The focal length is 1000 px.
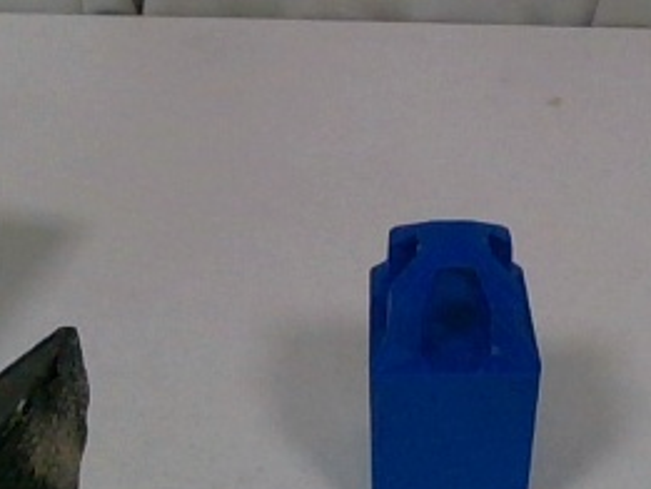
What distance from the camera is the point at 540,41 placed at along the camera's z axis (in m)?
0.58

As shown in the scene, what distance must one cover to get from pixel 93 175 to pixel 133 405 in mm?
152

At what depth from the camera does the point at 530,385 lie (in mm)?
268

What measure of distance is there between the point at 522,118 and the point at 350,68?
0.11 meters

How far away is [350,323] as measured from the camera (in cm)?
38.6

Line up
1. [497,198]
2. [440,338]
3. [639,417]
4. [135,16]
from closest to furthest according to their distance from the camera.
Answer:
[440,338] < [639,417] < [497,198] < [135,16]

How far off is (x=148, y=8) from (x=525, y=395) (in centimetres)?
42.6

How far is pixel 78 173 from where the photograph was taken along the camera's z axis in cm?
47.5

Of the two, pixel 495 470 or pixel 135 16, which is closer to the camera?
pixel 495 470

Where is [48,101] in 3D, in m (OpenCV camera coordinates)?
(-0.146, -0.077, 0.531)

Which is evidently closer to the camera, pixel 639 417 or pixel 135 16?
pixel 639 417

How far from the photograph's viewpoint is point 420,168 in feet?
1.55

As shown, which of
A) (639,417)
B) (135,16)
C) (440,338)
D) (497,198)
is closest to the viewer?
(440,338)

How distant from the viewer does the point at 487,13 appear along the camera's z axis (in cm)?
59.1

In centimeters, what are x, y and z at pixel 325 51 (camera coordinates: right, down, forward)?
(0.0, -11.4, 57.6)

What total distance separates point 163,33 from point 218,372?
295 mm

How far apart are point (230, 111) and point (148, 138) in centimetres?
4.7

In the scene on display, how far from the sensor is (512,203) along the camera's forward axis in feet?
1.47

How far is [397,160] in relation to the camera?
1.570 feet

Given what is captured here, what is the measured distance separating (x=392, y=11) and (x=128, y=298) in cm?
28.3

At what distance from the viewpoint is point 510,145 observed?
48.6cm

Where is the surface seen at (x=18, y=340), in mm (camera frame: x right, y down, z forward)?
(-114, 35, 384)
